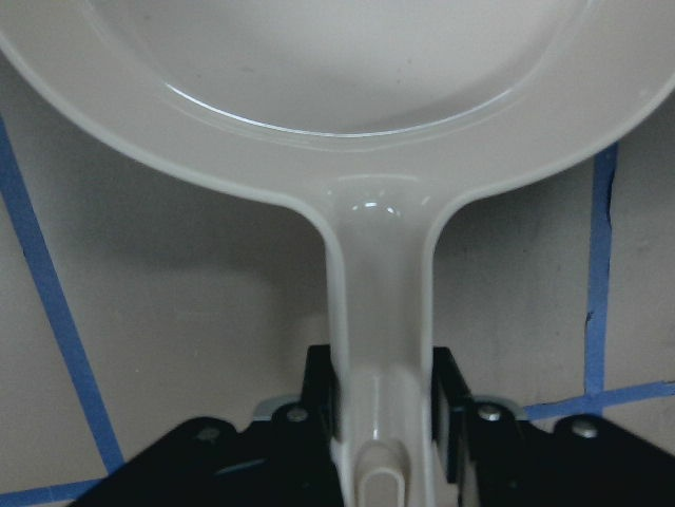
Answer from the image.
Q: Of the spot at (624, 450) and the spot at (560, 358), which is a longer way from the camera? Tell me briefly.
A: Farther: the spot at (560, 358)
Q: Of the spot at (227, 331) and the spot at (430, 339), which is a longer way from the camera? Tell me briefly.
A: Farther: the spot at (227, 331)
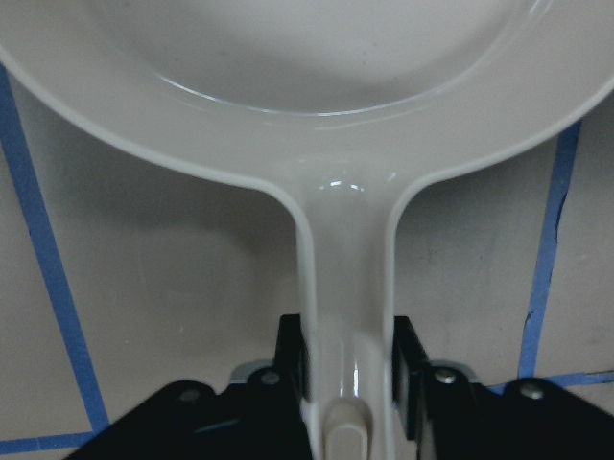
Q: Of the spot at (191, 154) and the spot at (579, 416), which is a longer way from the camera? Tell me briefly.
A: Farther: the spot at (191, 154)
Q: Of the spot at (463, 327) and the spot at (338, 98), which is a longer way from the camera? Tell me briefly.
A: Farther: the spot at (463, 327)
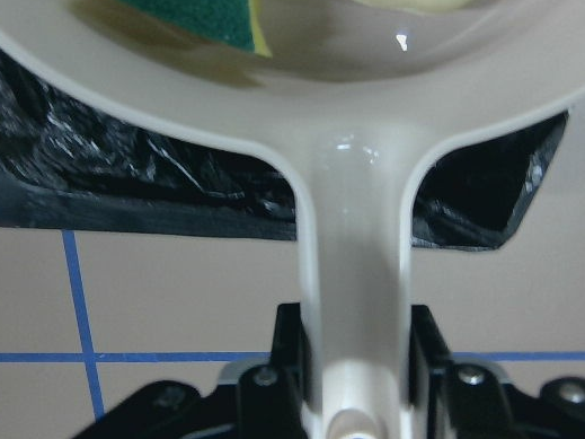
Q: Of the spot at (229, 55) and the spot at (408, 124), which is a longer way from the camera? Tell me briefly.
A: Farther: the spot at (229, 55)
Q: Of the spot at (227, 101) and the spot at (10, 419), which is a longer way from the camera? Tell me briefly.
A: Farther: the spot at (10, 419)
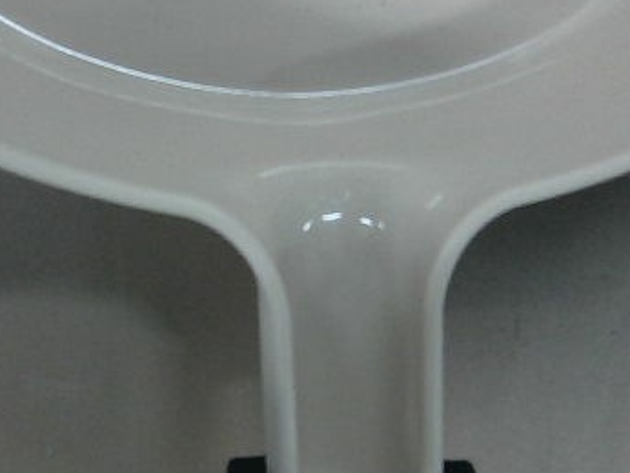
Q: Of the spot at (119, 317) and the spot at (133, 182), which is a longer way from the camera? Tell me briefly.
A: Farther: the spot at (119, 317)
